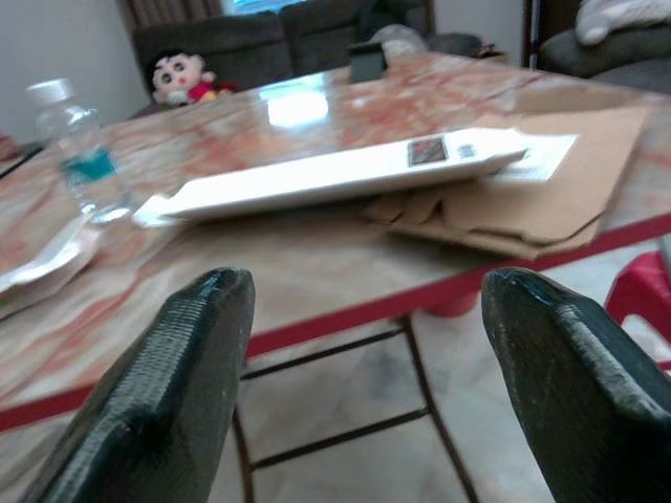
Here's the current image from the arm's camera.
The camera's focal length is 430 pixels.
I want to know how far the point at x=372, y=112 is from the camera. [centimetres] 61.8 cm
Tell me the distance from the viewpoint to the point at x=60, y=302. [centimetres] 31.5 cm
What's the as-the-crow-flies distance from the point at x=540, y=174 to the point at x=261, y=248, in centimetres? 21.7 cm
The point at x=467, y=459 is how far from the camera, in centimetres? 88.0 cm
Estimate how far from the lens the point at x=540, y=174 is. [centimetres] 31.9 cm
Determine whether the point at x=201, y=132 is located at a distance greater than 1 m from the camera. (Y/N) N
